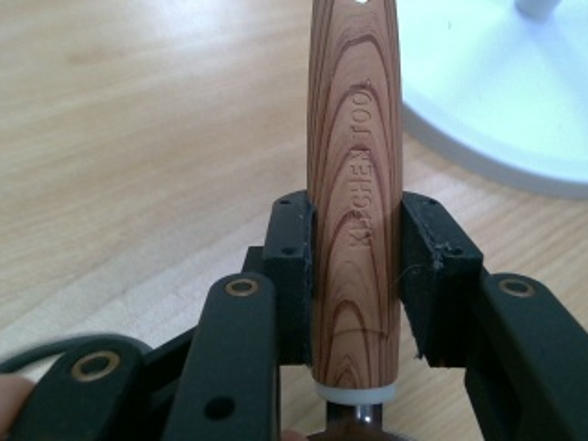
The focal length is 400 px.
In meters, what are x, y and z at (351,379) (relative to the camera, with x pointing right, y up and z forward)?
(0.014, -0.038, 0.096)

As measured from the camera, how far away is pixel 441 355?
83 millimetres

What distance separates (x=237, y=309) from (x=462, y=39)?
0.598 feet

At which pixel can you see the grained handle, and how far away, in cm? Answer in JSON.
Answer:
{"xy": [357, 184], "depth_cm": 9.7}

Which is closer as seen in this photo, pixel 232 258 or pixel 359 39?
pixel 359 39

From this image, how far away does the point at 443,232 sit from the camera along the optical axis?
0.085 m

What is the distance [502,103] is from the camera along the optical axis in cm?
17.4

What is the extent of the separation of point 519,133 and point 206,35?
14.8 cm

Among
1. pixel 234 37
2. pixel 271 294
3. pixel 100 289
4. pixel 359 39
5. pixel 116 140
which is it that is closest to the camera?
pixel 271 294

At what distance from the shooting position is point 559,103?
0.178m

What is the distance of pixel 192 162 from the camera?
16.0cm

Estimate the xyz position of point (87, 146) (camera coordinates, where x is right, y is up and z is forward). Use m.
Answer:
(-0.080, 0.029, 0.159)

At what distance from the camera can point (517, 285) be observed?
7.3 cm

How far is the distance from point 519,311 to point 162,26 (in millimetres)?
189

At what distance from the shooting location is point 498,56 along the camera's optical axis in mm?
186

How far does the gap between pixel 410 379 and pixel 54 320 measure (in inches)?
4.72

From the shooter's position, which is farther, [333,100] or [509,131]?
[509,131]

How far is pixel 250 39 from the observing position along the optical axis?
0.189 meters
